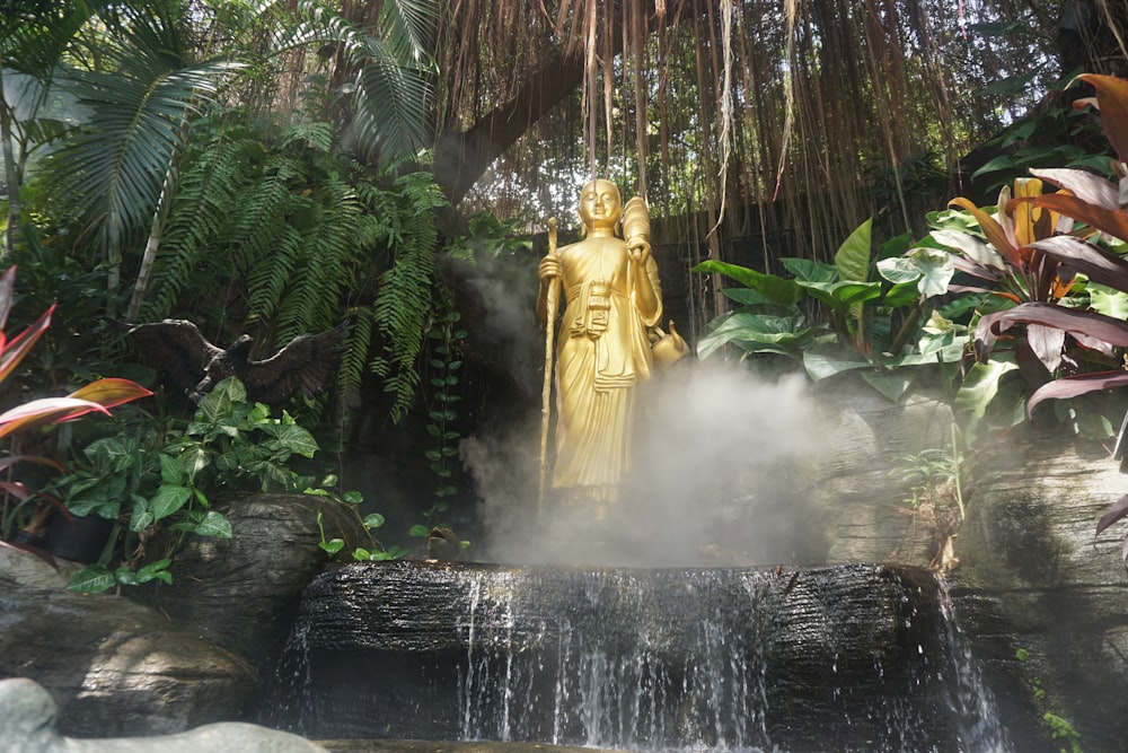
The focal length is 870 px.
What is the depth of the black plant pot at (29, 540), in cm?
357.2
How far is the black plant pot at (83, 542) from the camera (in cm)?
358.6
